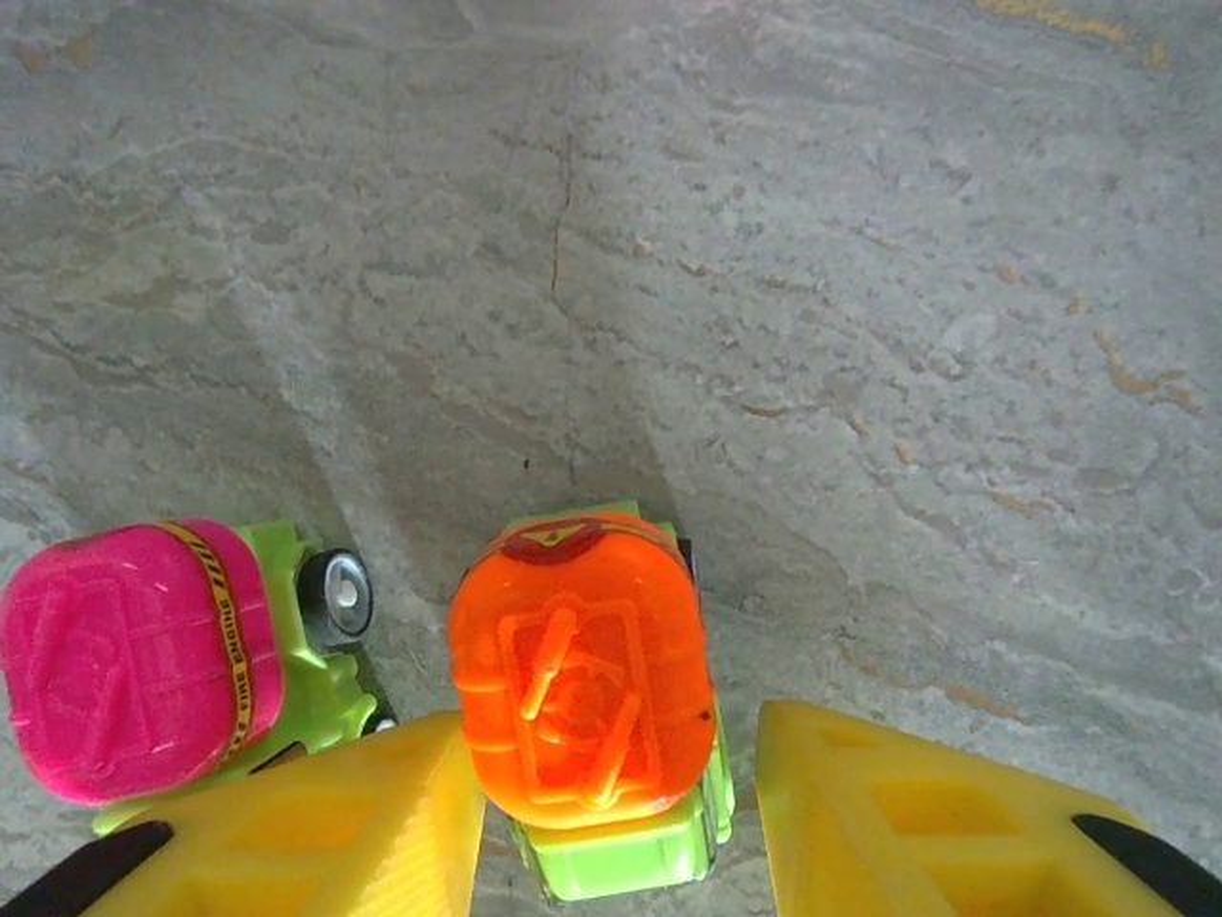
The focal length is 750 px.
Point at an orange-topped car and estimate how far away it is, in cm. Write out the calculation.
Position in the image: (583, 679)
Opposite edges: (465, 724), (710, 682)
Size in the image = √((710 − 465)² + (724 − 682)²) = 249 px
Actual size ≈ 2.3 cm
Depth = focal length × actual size ÷ size in the image = 750 × 2.3 ÷ 249 = 6.9 cm
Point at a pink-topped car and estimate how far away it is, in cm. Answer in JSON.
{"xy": [180, 654], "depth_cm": 7.7}
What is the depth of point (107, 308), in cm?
10.8
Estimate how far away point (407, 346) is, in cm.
10.4
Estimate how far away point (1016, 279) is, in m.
0.095
